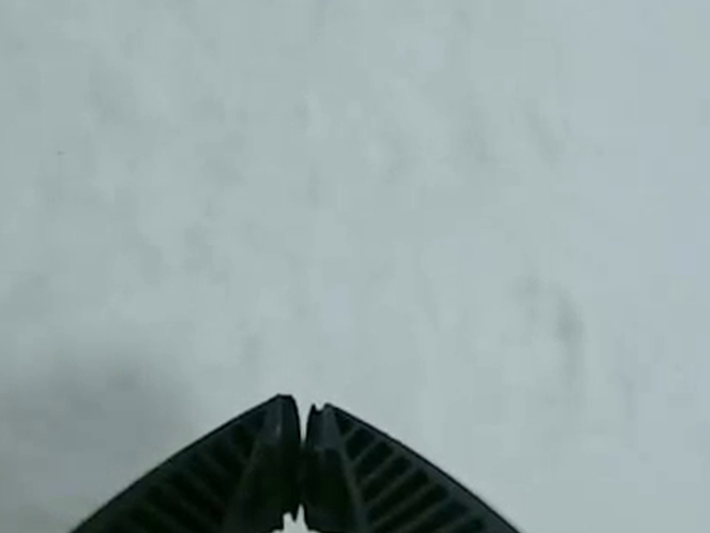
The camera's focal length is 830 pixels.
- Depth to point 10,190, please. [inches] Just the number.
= 6.5
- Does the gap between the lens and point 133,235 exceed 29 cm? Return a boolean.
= False
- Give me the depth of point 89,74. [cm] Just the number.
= 17.3
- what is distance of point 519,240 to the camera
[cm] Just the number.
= 19.2
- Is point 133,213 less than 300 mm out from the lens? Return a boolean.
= True
